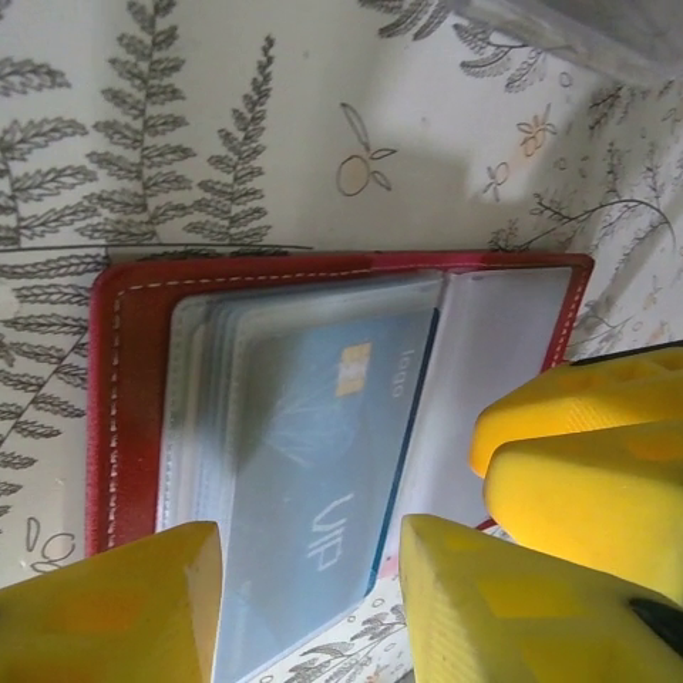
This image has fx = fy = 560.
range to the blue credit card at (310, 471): 11.6 centimeters.
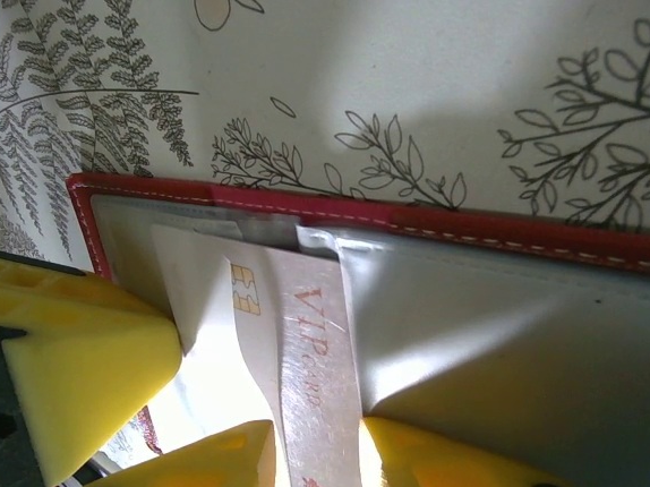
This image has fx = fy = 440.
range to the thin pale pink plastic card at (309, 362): 10.0 centimeters.
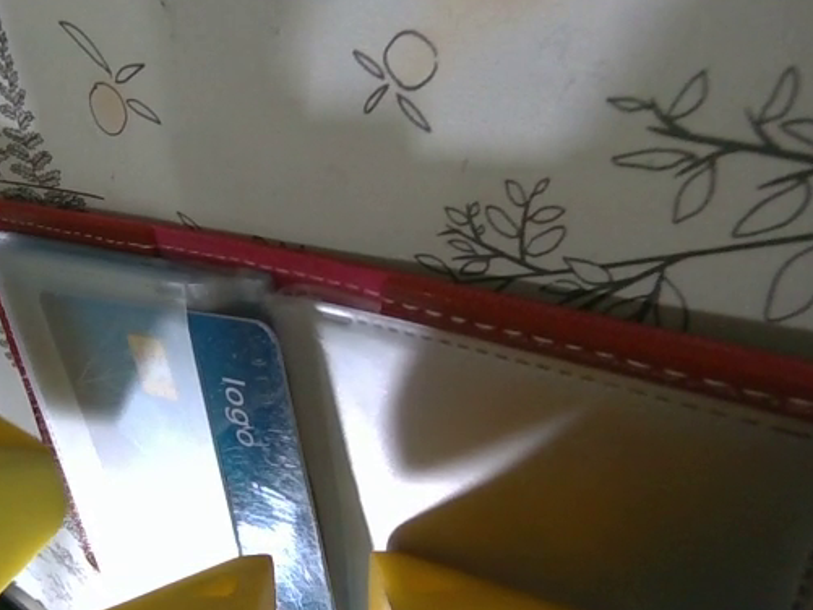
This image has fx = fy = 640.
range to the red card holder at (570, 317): 6.4 centimeters.
